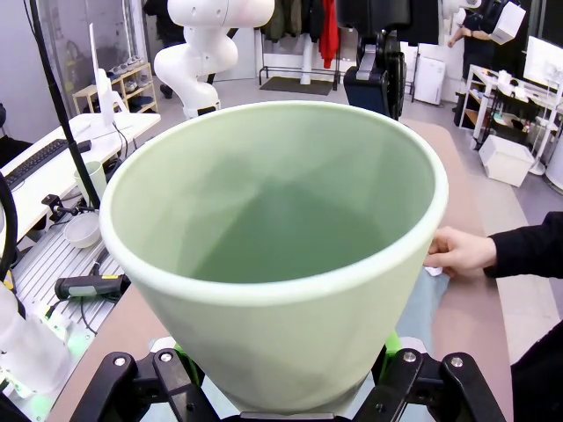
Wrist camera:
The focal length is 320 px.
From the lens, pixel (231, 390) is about 0.087 m away.
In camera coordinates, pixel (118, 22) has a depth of 2.829 m.
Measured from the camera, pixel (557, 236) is 0.371 m away.
